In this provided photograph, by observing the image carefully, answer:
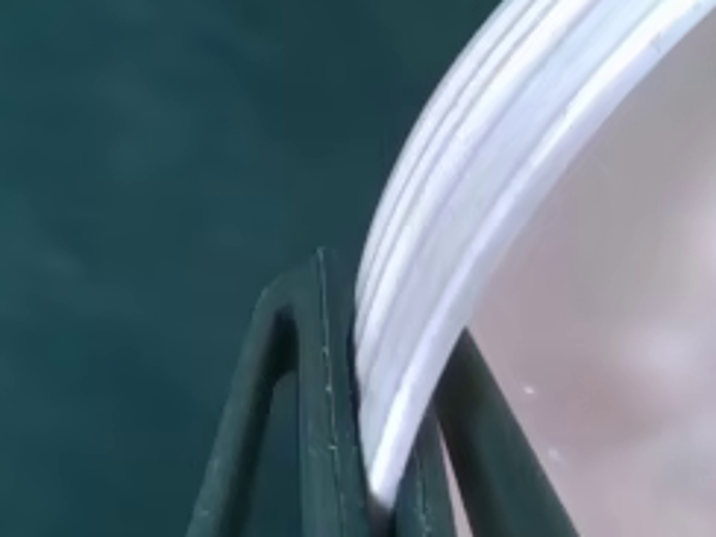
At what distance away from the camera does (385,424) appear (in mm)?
93

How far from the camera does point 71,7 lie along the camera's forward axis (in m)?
0.188

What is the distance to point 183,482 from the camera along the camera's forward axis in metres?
0.226

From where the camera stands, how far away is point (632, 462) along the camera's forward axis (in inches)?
6.74

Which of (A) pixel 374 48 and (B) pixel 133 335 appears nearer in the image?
(A) pixel 374 48

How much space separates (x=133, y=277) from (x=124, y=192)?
0.063ft

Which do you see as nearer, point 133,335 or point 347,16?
point 347,16

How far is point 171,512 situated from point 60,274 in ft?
0.215

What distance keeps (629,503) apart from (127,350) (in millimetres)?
112

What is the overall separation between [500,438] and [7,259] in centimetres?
14.2

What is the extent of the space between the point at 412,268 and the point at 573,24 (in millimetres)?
27

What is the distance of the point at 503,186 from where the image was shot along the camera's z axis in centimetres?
8.7

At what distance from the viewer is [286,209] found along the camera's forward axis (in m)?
0.203

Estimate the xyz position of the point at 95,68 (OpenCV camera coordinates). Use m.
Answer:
(-0.053, -0.040, 0.192)

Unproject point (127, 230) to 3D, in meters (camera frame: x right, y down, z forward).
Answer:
(-0.050, -0.008, 0.204)

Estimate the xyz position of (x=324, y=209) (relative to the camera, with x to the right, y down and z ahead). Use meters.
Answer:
(-0.008, -0.012, 0.203)

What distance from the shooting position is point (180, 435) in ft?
0.726

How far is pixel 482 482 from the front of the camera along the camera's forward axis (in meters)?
0.096

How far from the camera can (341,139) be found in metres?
0.198
